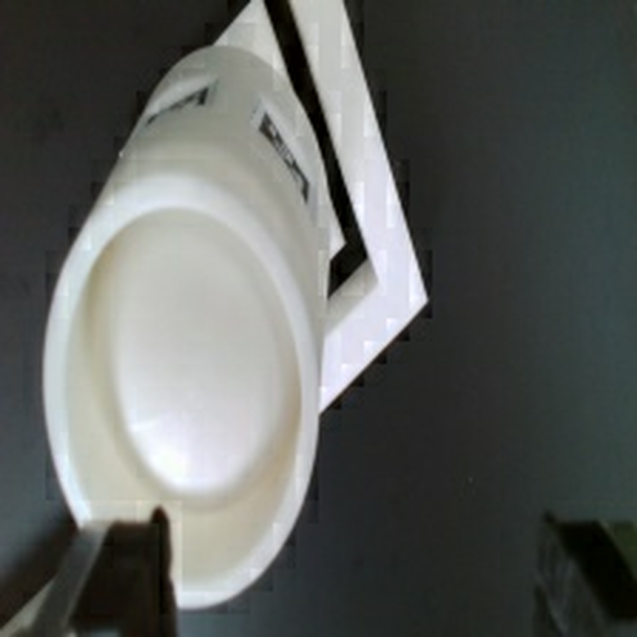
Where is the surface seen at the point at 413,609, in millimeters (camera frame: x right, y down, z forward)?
(62, 115, 310)

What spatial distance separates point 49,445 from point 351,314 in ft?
0.60

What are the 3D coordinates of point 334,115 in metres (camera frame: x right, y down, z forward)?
(0.005, -0.054, 0.219)

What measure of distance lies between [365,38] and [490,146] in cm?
8.1

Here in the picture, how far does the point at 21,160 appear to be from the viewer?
23.5cm

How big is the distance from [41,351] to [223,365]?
0.19m

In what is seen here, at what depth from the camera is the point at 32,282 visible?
0.25 meters

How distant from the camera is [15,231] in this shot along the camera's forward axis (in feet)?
0.79

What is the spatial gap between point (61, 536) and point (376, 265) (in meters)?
0.21

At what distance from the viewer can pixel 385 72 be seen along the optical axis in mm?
246

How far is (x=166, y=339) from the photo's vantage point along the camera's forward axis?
11.2 centimetres

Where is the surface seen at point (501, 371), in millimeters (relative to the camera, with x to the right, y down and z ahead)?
(113, 20, 284)

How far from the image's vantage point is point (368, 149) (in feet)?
0.73

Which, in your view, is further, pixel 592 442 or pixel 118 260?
pixel 592 442

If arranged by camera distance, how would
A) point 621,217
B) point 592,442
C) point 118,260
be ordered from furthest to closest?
point 592,442
point 621,217
point 118,260

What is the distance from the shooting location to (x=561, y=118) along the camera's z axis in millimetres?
260

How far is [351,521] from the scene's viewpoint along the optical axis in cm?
29.3

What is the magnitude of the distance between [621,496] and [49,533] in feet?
1.23

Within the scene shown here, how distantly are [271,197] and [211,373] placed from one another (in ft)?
0.10

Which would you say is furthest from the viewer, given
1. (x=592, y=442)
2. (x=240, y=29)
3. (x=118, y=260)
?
(x=592, y=442)

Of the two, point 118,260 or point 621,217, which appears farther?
point 621,217

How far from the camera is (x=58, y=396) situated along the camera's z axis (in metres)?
0.10
